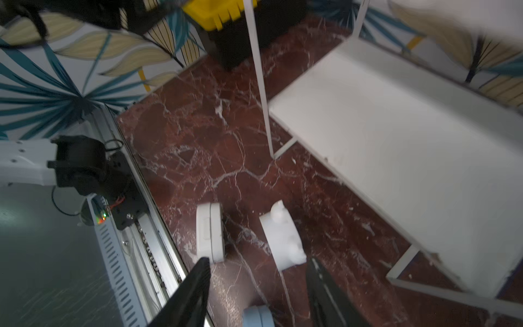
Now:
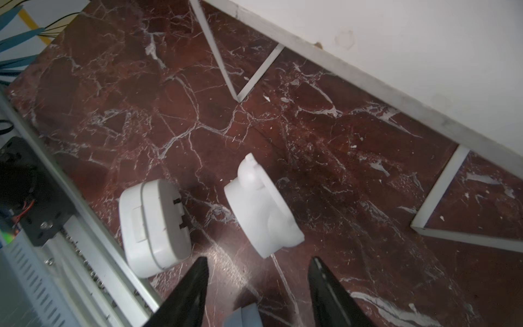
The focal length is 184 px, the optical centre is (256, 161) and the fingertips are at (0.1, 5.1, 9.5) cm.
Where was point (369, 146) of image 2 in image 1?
[362, 210]
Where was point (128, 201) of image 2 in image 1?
[202, 212]
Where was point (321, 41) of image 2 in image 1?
[328, 157]
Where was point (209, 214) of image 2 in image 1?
[240, 234]
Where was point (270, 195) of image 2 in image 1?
[291, 229]
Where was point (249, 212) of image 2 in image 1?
[276, 238]
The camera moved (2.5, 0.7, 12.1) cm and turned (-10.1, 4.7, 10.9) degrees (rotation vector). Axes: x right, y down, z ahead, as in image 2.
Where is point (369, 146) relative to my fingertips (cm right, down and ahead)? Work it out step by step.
Same point in image 1: (362, 210)
Lens distortion: small
Corrected for the turn = (362, 210) rotated by (10.1, -4.7, -10.9) degrees = (345, 157)
Parallax in x = 345 − 369 = -24 px
Pixels from centre = 345 − 256 = 89 px
Depth = (focal length × move right − pixels from centre × move ahead) / parallax = (184 × 2.5 − 89 × 12.1) / (-24) = (460 − 1076.9) / (-24) = -616.9 / (-24) = 25.7 cm
Right of the camera ≈ 15.7 cm
Down from the camera ≈ -1.9 cm
From the fingertips = (right, down, depth) − fingertips = (15.7, -1.9, 25.7) − (0.1, 5.1, 9.5) = (15.6, -7.0, 16.2) cm
Between the fingers? no
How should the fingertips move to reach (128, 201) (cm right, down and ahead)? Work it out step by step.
Same point in image 1: (202, 212)
Lens distortion: small
Corrected for the turn = (202, 212) rotated by (10.1, -4.7, -10.9) degrees = (195, 190)
Parallax in x = 195 − 128 = 67 px
Pixels from centre = 195 − 256 = -61 px
Depth = (focal length × move right − pixels from centre × move ahead) / parallax = (184 × 2.5 − (-61) × 12.1) / 67 = (460 − (-738.1)) / 67 = 1198.1 / 67 = 17.9 cm
Right of the camera ≈ -12.5 cm
Down from the camera ≈ 3.6 cm
From the fingertips = (right, down, depth) − fingertips = (-12.5, 3.6, 17.9) − (0.1, 5.1, 9.5) = (-12.6, -1.5, 8.4) cm
Between the fingers? no
